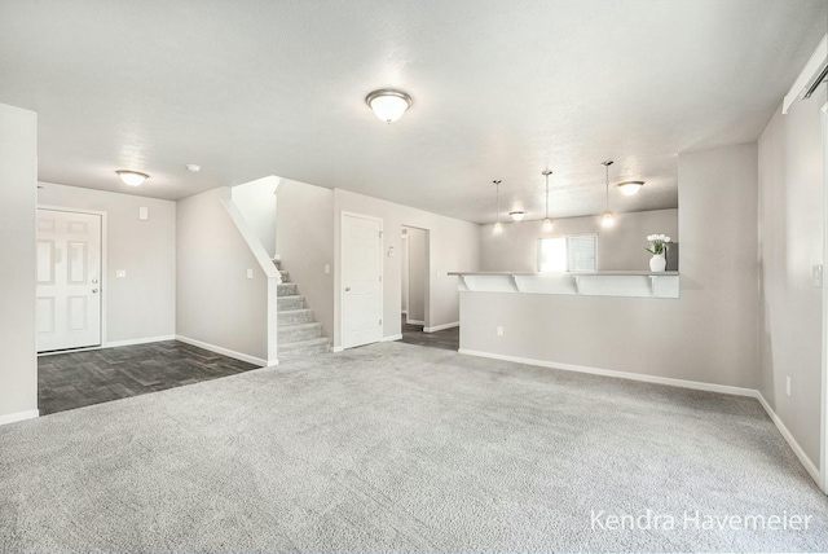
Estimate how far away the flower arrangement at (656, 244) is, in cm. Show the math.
Opposite edges: (646, 239), (670, 239)
Physical size ≈ 26.6 cm
Size in pixels = 670 − 646 = 24 px
Focal length ≈ 380 px
Distance = focal length × physical size / size in pixels = 380 × 26.6 / 24 = 421.2 cm
